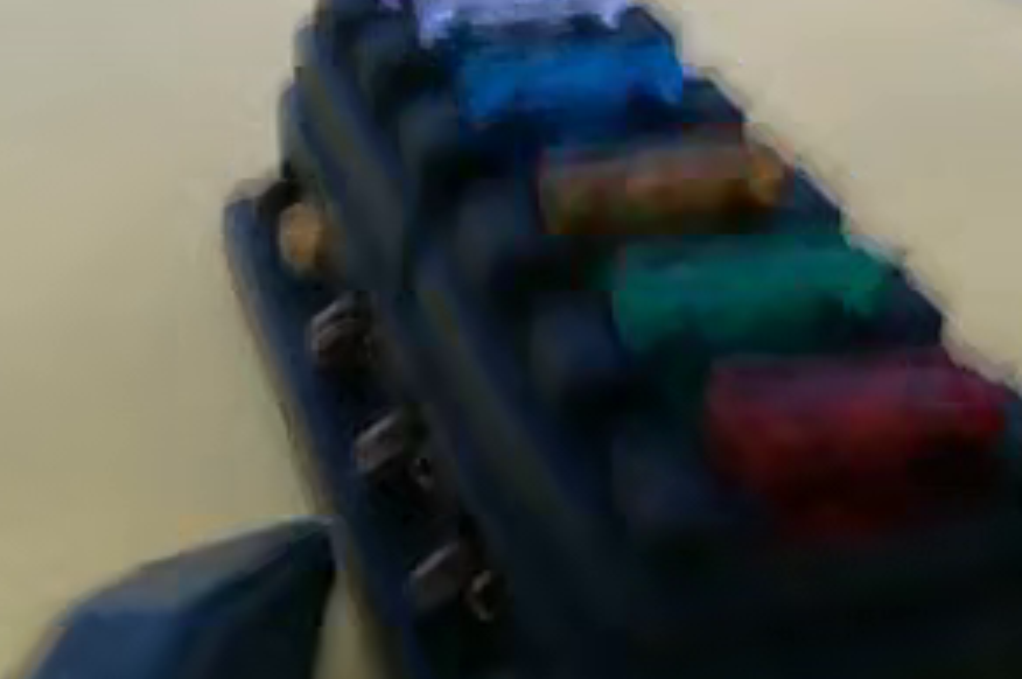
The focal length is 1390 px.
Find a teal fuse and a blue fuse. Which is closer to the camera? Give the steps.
Teal fuse: pixel (803, 292), depth: about 10.1 cm
Blue fuse: pixel (593, 75), depth: about 12.7 cm
Depths: 10.1 < 12.7
Closer: teal fuse
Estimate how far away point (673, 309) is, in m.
0.10
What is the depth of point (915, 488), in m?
0.09
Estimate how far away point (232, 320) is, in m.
0.15
